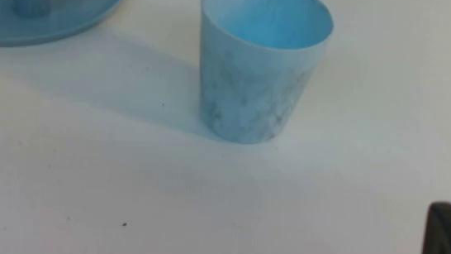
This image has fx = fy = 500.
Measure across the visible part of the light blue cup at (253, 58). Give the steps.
Actual size ≈ 6.8 cm
Edges: (200, 58), (318, 60)
Size in the image = sqrt((318 - 200)^2 + (60 - 58)^2) = 118 px
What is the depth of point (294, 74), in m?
0.28
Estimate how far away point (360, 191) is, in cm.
31.6
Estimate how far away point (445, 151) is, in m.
0.36
